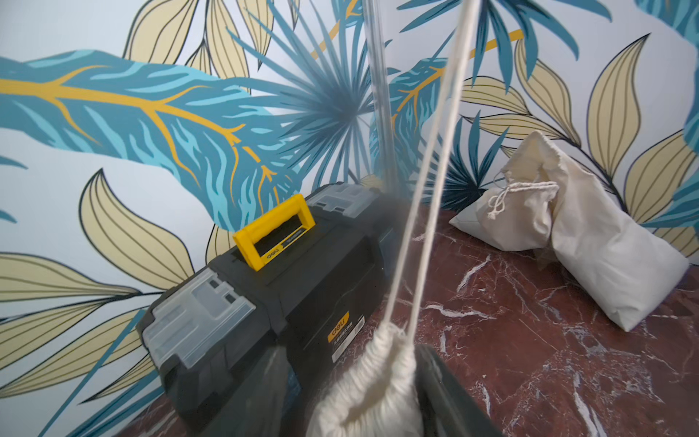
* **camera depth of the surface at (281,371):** 9 centimeters
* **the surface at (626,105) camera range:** 43 centimeters
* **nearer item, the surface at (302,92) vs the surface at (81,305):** the surface at (81,305)
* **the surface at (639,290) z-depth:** 35 centimeters
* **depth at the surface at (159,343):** 27 centimeters
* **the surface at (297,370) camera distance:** 31 centimeters
